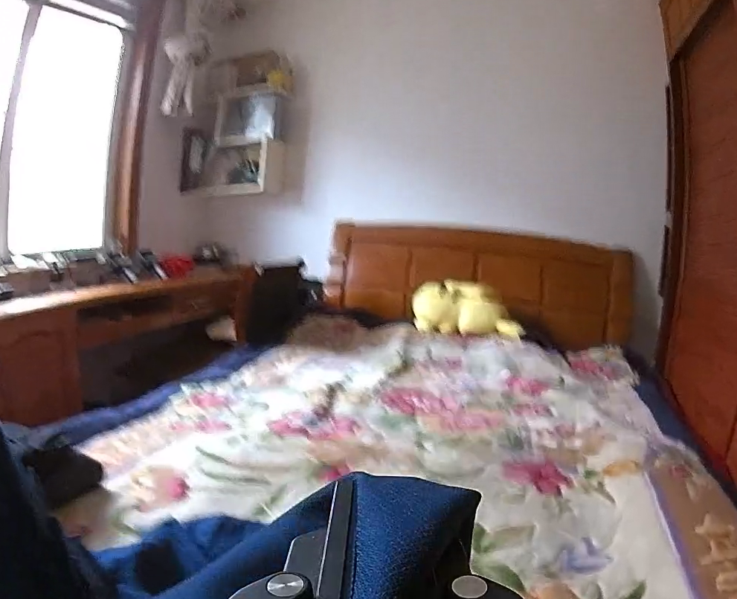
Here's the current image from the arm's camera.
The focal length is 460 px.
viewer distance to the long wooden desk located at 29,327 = 120cm
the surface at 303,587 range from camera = 7cm
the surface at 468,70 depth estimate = 209cm
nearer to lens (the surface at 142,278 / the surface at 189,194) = the surface at 142,278
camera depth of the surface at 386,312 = 216cm
